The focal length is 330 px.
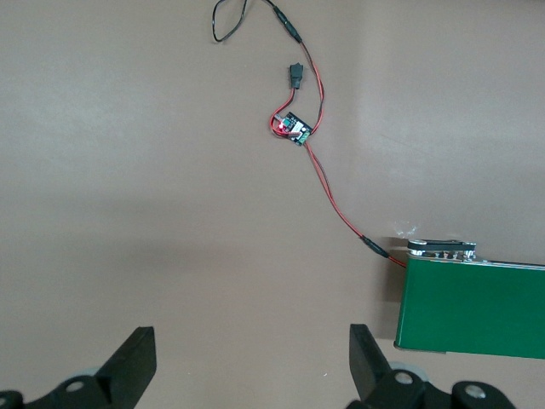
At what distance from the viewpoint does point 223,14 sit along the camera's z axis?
0.525m

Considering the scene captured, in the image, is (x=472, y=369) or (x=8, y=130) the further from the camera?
(x=472, y=369)

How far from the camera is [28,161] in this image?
0.554 m

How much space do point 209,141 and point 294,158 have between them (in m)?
0.146

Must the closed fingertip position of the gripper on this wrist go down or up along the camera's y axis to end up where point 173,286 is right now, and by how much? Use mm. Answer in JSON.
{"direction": "down", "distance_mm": 77}

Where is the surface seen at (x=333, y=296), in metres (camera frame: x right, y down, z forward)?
(0.104, 0.157, 0.590)

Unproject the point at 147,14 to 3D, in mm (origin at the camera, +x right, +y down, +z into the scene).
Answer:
(-204, -312, 525)

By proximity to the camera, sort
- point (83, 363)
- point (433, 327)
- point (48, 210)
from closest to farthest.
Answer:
point (433, 327) < point (48, 210) < point (83, 363)

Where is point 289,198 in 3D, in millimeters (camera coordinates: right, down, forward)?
(24, -16, 567)

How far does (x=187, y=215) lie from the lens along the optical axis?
569mm

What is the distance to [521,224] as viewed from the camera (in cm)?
57.5

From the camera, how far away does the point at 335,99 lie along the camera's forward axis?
0.545 m

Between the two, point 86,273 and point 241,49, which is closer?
point 241,49

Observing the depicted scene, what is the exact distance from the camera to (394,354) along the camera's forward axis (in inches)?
23.90

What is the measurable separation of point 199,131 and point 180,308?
1.032ft

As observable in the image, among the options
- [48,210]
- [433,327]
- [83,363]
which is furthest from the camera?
[83,363]

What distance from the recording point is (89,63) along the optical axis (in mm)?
534

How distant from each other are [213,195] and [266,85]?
203 mm

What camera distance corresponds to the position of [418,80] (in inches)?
21.32

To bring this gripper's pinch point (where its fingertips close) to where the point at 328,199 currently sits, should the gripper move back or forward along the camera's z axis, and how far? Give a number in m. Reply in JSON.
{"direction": "forward", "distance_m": 0.403}

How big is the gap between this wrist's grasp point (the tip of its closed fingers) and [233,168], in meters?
0.420

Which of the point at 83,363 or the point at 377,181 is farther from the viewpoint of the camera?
the point at 83,363

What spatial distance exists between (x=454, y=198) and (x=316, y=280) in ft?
0.916

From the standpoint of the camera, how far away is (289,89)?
1.780 ft

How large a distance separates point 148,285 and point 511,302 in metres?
0.605

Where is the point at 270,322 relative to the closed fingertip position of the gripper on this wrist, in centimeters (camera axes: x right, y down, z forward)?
(0.2, 14.4, 43.2)

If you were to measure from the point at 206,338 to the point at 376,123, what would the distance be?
484 mm
